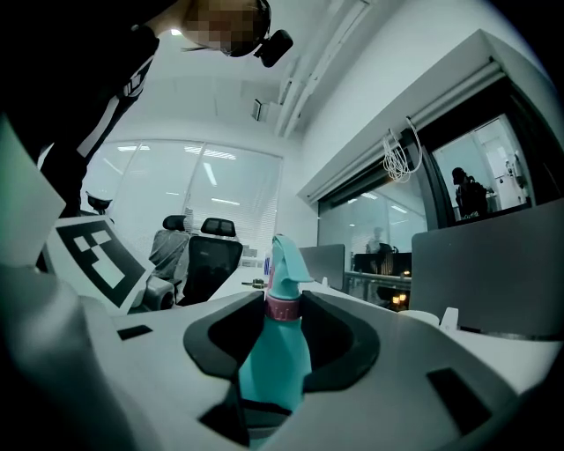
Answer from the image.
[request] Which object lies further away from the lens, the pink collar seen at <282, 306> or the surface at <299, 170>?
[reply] The surface at <299, 170> is the farther one.
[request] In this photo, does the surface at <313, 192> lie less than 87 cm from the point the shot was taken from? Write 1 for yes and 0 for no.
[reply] 0
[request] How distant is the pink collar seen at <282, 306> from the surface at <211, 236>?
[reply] 137.7 cm
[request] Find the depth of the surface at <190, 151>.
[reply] The camera is 146.7 cm from the surface at <190, 151>.
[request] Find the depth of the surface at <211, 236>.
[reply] 125.3 cm or so.
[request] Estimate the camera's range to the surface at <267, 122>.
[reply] Close to 184.8 cm.
